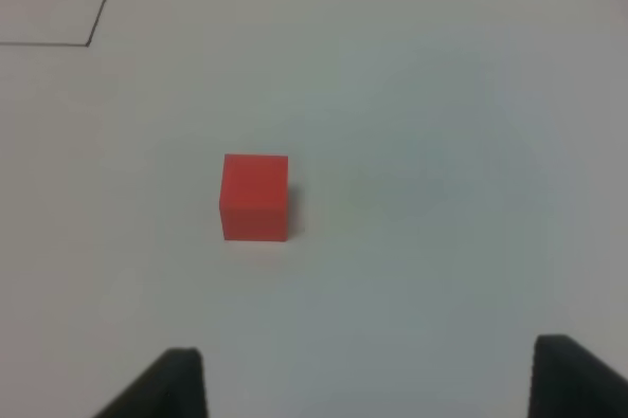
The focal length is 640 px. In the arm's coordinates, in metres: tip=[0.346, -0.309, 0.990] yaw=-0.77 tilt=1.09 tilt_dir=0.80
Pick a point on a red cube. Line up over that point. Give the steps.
Red cube: at (254, 197)
Spot straight below the gripper: below the image
Offset right in the image ~ -0.044 m
Offset up in the image ~ 0.202 m
Image right, in the arm's axes = (cos(yaw), sin(yaw)) = (cos(-0.77), sin(-0.77)) = (0.718, -0.696)
Image up, in the arm's axes = (-sin(yaw), cos(yaw)) = (0.696, 0.718)
Move = offset right * image right + offset up * image up = -0.044 * (0.718, -0.696) + 0.202 * (0.696, 0.718) = (0.109, 0.176) m
New position = tip + move = (0.346, -0.309) + (0.109, 0.176) = (0.455, -0.133) m
Distance to move = sqrt(0.109**2 + 0.176**2) = 0.207 m
Lined up before moving (within 0.02 m)? 0.207 >= 0.02, so no
